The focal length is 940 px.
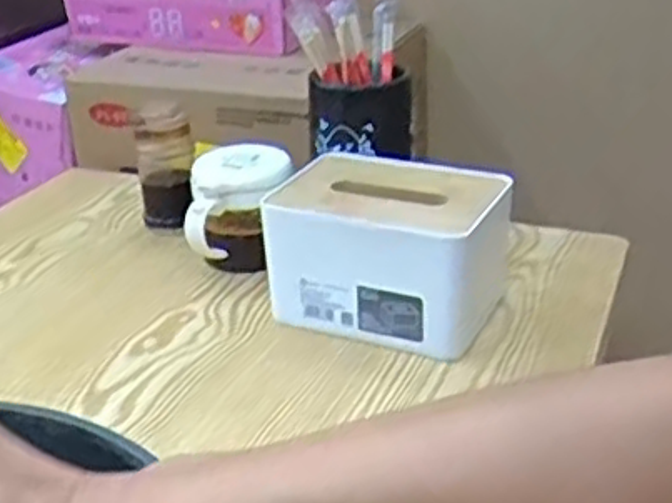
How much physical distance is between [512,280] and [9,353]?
1.282 feet

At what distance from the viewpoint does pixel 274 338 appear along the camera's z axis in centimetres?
68.5

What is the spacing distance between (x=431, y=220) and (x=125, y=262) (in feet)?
0.970

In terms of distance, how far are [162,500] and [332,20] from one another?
0.555 m

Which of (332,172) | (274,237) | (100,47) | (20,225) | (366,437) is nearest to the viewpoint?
(366,437)

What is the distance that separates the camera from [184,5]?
1.058 m

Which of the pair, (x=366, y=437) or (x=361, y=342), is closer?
(x=366, y=437)

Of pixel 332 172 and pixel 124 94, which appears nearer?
pixel 332 172

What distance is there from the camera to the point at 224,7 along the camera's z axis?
1.040 meters

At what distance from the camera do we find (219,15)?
1047mm

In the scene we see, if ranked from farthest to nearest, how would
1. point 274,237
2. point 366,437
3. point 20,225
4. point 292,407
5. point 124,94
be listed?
point 124,94 → point 20,225 → point 274,237 → point 292,407 → point 366,437

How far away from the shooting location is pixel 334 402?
23.92 inches

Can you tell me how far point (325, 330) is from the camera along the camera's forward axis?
2.253ft

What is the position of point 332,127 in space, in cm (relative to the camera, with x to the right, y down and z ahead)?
(-0.3, -10.1, 76.5)

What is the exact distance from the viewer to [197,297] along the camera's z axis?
0.743 meters

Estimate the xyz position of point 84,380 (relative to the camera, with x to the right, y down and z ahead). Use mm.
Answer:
(-172, 88, 643)

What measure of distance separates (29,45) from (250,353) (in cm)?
68.9

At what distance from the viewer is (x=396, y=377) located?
0.626m

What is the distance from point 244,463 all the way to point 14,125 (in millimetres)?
866

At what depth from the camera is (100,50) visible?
44.99 inches

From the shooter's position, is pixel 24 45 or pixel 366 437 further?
pixel 24 45

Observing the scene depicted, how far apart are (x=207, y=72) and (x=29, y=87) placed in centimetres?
21.9

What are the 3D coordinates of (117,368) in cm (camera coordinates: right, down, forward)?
(-15.1, 8.1, 64.9)
